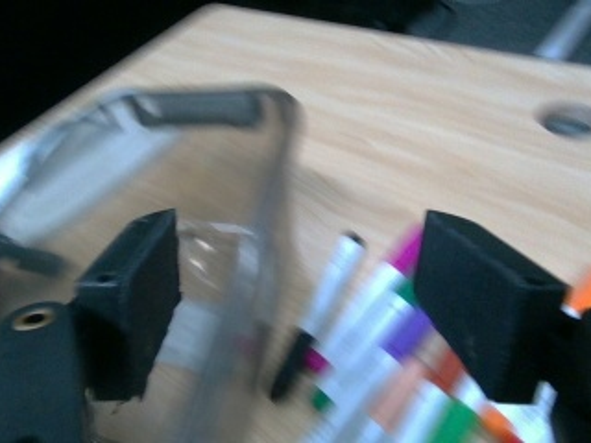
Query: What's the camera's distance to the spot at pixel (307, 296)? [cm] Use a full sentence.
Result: Along the camera's viewing axis, the spot at pixel (307, 296) is 29.9 centimetres out.
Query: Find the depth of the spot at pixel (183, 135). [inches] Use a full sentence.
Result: The spot at pixel (183, 135) lies at roughly 17.5 inches from the camera.
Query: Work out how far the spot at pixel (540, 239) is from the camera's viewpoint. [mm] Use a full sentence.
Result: The spot at pixel (540, 239) has a depth from the camera of 305 millimetres.
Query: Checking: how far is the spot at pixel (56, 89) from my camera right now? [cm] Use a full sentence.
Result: The distance between the lens and the spot at pixel (56, 89) is 69.2 centimetres.
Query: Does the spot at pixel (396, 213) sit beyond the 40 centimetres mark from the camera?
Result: no
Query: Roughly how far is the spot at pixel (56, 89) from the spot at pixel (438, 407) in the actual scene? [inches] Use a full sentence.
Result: A string stretched from the spot at pixel (56, 89) to the spot at pixel (438, 407) would measure 30.4 inches.
